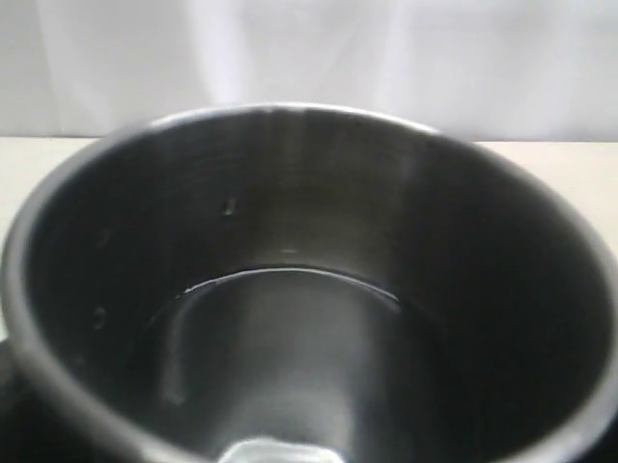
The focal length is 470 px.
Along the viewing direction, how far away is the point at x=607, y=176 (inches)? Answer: 16.5 in
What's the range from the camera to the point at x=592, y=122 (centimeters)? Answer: 48.8 cm
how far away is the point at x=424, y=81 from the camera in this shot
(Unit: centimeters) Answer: 43.0 cm
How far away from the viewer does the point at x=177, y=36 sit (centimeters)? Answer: 36.9 cm
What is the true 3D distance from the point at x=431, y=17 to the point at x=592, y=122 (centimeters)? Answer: 21.8 cm
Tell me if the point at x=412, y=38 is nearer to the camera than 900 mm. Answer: yep
